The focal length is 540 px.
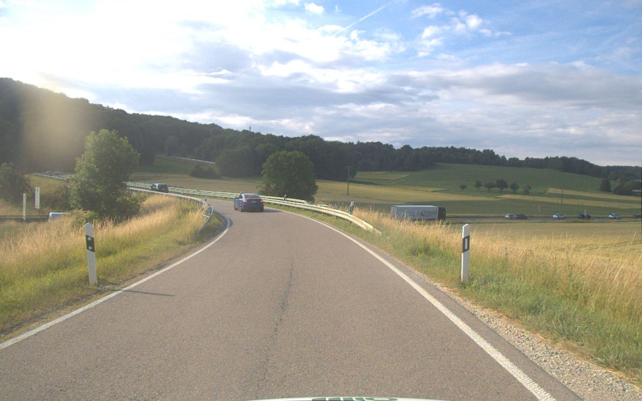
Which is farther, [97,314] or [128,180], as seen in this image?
[128,180]

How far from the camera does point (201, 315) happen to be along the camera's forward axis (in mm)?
6998

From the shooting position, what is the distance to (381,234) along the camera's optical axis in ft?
57.8

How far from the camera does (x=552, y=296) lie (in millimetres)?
7900

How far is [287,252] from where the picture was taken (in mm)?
14958

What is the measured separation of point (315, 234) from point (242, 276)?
11186 mm

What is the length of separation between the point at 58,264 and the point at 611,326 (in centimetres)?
1076

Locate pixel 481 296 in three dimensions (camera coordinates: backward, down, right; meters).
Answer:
(-8.09, 1.41, 2.33)

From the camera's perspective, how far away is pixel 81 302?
325 inches

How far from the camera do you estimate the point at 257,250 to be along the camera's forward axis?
52.3 feet

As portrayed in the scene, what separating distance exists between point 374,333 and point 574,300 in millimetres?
3287

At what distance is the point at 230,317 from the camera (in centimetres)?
693

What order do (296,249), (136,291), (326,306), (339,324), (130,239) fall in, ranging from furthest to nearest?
(130,239) > (296,249) > (136,291) > (326,306) > (339,324)

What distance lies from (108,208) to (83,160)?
4.33m

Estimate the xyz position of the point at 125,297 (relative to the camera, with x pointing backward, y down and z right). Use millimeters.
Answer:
(-8378, 1491, -3116)

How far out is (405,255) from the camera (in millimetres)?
13529

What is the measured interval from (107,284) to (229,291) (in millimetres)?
2572

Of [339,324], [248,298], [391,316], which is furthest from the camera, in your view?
[248,298]

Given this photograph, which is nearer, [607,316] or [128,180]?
[607,316]

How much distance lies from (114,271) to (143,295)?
2496mm

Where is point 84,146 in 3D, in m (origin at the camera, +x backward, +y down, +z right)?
(-43.49, -3.88, -19.52)

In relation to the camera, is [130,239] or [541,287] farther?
[130,239]

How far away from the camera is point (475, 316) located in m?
6.88
